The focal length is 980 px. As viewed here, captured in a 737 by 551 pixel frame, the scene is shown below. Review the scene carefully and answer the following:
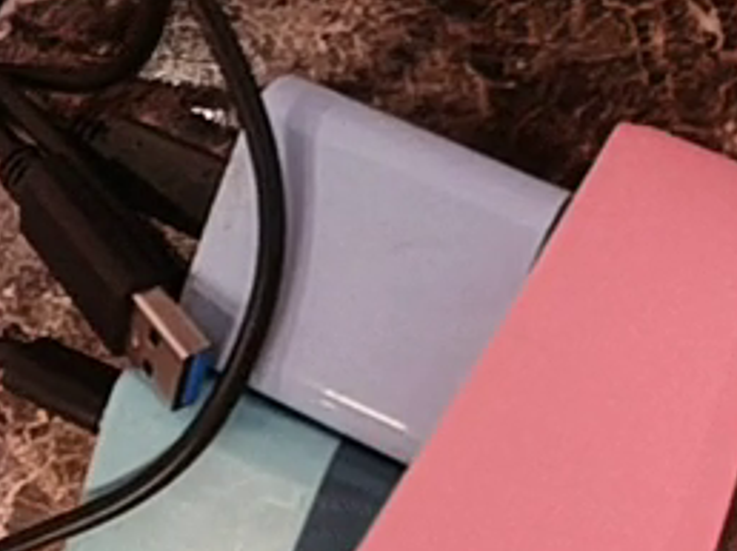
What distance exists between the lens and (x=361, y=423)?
0.127 m

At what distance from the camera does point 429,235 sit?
0.407ft

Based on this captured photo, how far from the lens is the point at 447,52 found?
0.159 metres

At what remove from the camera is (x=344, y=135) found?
0.417ft

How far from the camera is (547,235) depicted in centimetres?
12.2

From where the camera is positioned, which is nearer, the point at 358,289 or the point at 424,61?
the point at 358,289

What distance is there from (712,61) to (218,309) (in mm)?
86

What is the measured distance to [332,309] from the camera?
0.127 m

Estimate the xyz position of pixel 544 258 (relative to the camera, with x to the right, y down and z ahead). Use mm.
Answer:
(20, -2, 111)

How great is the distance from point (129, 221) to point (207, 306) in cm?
1.8

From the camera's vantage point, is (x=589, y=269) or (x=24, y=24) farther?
(x=24, y=24)

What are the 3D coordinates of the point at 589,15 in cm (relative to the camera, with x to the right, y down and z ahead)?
(3.5, -4.2, 15.2)

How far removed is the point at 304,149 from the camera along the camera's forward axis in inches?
5.03

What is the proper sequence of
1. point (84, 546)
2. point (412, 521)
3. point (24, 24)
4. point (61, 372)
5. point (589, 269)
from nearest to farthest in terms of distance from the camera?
1. point (412, 521)
2. point (589, 269)
3. point (84, 546)
4. point (61, 372)
5. point (24, 24)

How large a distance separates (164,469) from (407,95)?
0.241ft

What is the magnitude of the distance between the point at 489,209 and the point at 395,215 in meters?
0.012

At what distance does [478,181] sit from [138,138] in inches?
2.24

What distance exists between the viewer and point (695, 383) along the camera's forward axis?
0.098 m

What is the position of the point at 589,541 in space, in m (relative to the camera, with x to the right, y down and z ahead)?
(0.020, 0.024, 0.084)

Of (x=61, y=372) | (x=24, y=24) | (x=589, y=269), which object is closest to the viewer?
(x=589, y=269)

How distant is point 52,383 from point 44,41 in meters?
0.068

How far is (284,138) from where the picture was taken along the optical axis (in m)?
0.128
